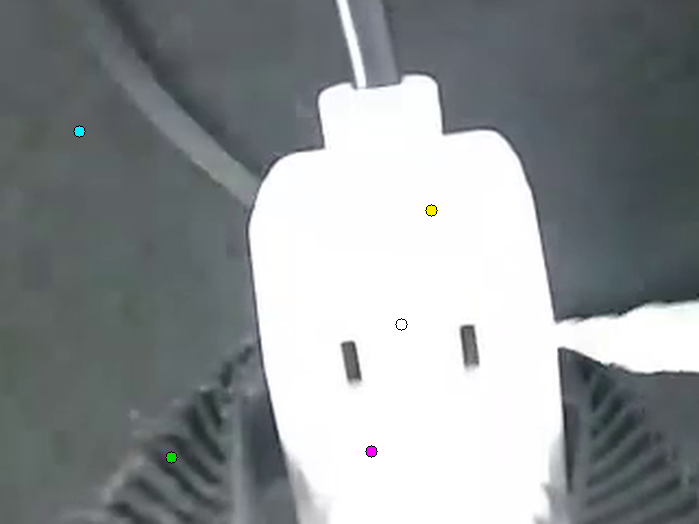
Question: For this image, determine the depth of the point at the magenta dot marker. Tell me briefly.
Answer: 11.2 cm, roughly.

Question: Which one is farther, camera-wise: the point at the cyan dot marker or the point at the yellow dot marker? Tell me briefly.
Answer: The point at the cyan dot marker is more distant.

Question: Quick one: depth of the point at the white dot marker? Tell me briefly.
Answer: That's 11.2 cm.

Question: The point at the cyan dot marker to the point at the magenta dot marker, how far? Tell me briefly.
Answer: That's roughly 10.8 cm.

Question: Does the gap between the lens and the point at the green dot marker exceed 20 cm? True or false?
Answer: false

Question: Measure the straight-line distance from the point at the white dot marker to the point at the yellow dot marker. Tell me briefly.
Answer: Estimated: 1.4 cm.

